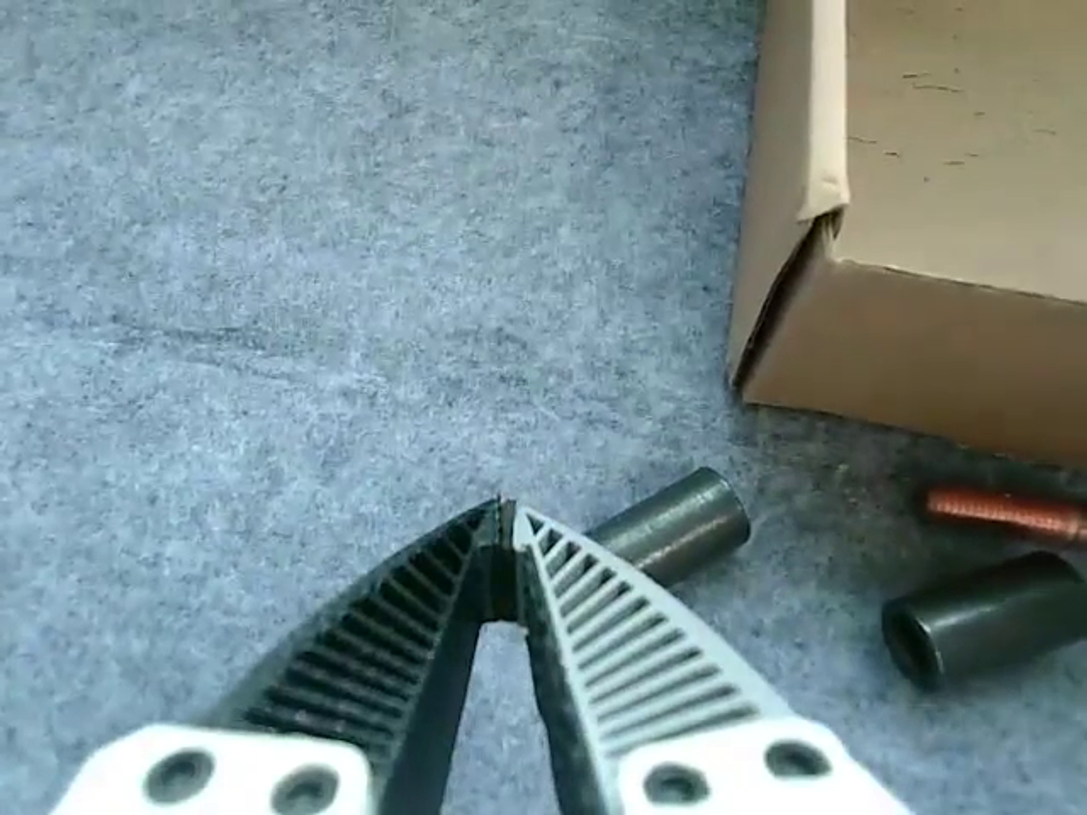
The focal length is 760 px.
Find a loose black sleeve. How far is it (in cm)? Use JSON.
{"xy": [680, 522], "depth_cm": 14.9}
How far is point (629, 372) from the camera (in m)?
0.178
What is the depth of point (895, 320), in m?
0.127
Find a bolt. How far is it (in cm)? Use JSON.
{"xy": [1006, 508], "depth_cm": 15.6}
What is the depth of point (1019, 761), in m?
0.143
